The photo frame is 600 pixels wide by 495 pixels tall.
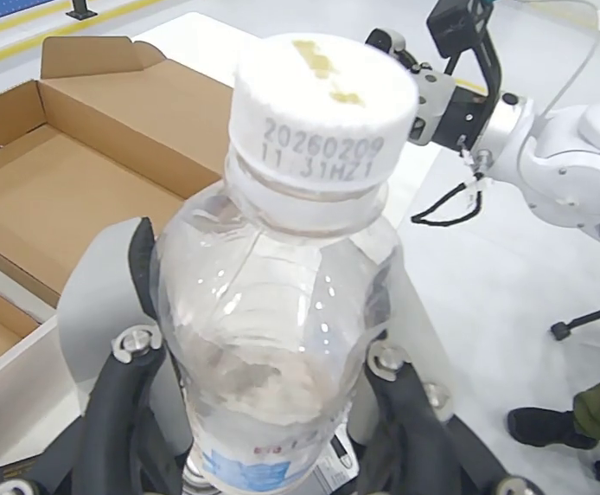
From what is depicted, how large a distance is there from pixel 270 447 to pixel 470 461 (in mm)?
53

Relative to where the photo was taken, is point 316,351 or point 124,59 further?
point 124,59

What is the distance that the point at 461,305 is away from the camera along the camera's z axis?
4.786 feet

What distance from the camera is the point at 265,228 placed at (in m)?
0.09

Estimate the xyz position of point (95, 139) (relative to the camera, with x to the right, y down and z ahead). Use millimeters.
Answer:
(-268, -142, 532)

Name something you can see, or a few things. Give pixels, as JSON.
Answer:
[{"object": "clear plastic bottle", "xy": [275, 285]}]

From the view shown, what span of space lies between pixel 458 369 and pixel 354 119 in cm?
137.1

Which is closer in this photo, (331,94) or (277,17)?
(331,94)

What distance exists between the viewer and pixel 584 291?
1618 millimetres

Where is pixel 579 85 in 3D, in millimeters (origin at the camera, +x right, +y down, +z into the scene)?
(2070, -1199, 3100)

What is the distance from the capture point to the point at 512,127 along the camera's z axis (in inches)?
14.63

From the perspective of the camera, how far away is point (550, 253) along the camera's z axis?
1.72 meters

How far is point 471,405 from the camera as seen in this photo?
1.22 metres

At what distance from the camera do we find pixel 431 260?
5.173 ft

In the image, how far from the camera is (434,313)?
1413 millimetres

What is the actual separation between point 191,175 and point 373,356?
17.06 inches

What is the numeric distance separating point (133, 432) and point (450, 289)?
1536mm
